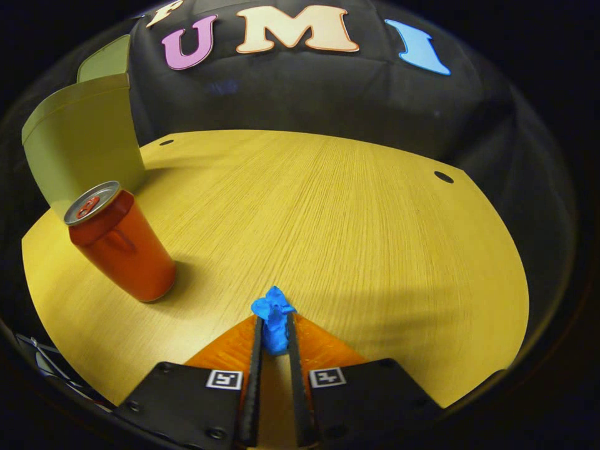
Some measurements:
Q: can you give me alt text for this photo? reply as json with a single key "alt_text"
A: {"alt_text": "fisheye view of a gripper holding a crumpled blue item over a wooden table, with a drink can and green bins on the left and colourful letters on a dark backdrop"}
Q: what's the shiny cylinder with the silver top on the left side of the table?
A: it's a drink can with a reddish-orange body.
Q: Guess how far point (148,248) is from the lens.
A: 13.1 centimetres
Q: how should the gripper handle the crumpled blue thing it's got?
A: keep a light but steady pinch on it so it doesn't slip out or get squashed more.
